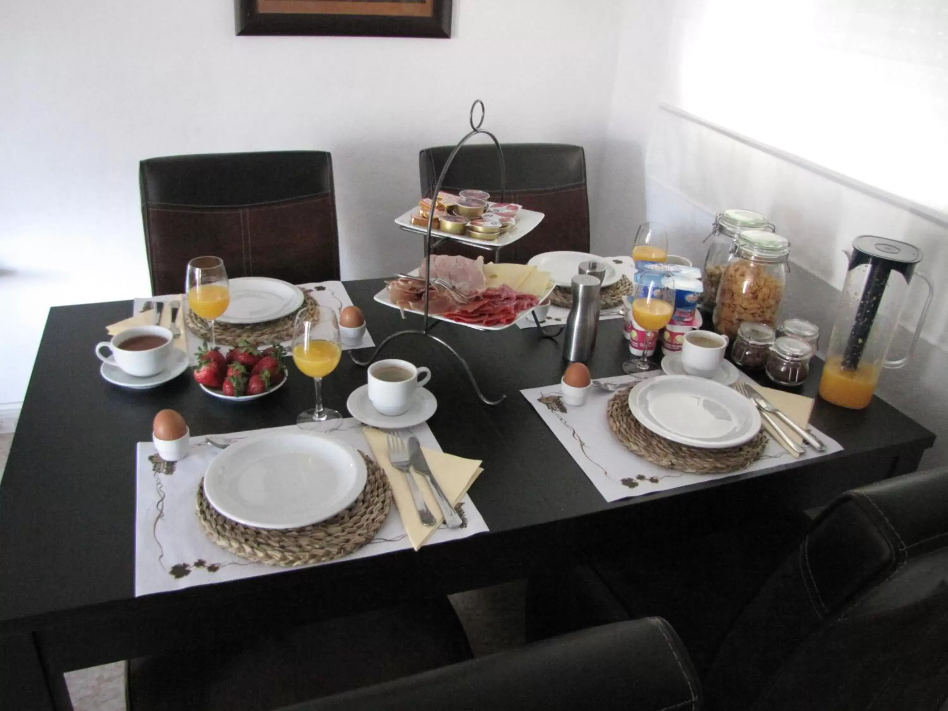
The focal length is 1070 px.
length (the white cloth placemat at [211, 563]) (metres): 0.43
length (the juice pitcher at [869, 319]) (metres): 0.28
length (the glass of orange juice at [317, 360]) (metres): 0.18
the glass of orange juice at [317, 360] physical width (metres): 0.07
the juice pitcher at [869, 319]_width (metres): 0.13
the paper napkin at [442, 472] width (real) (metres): 0.11
